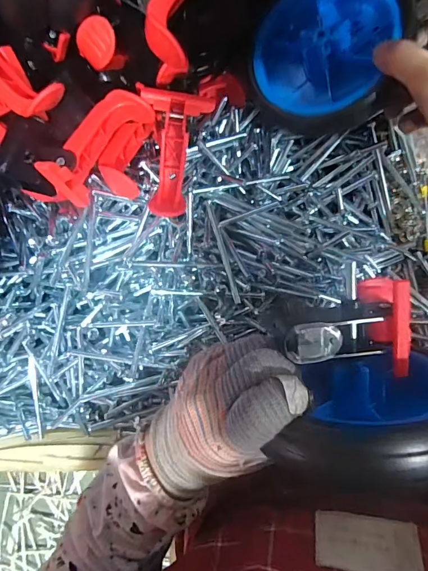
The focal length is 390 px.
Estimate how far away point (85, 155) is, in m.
0.285
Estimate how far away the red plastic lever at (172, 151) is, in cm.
30.9
